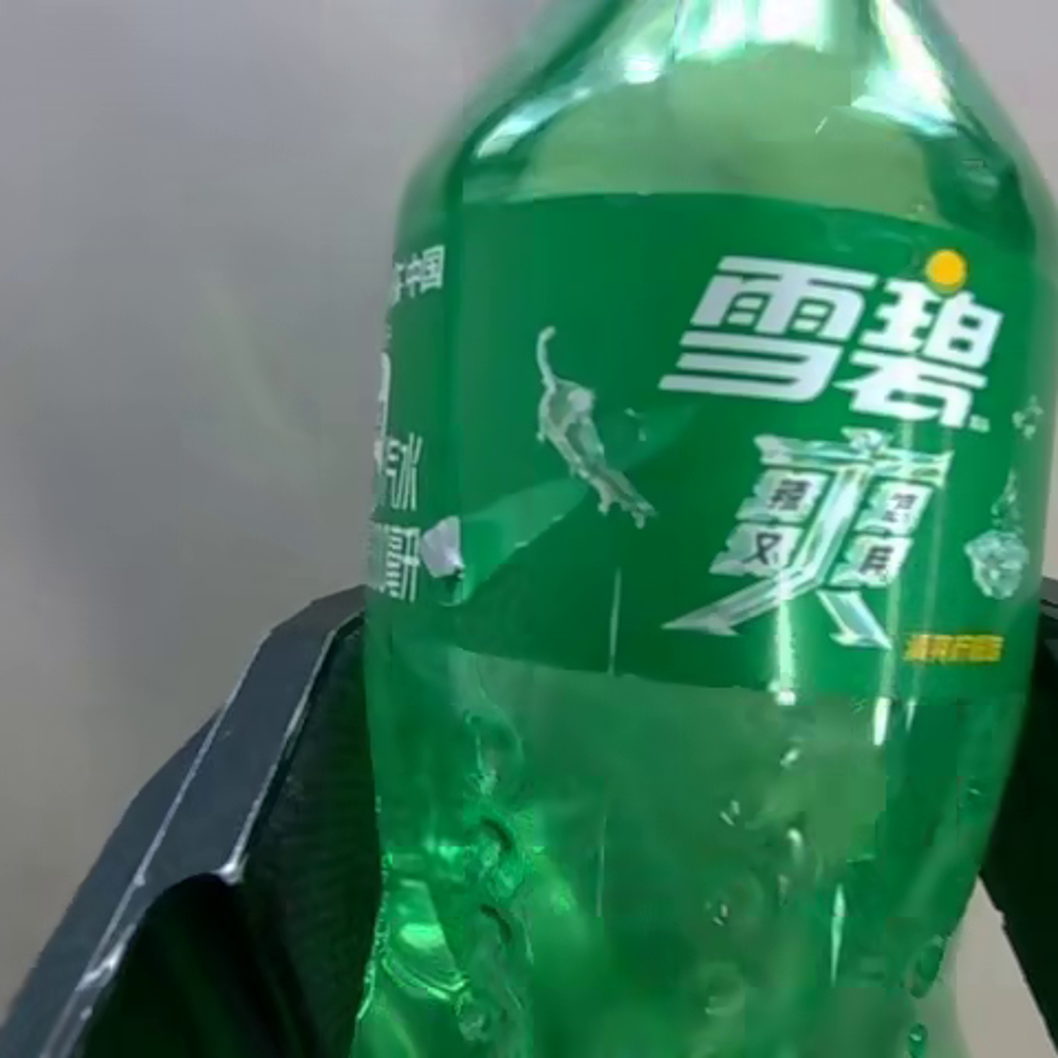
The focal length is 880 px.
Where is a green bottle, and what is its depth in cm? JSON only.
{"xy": [715, 549], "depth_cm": 6.2}
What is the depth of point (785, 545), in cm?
6.2
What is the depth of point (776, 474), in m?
0.062
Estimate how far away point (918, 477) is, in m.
0.063
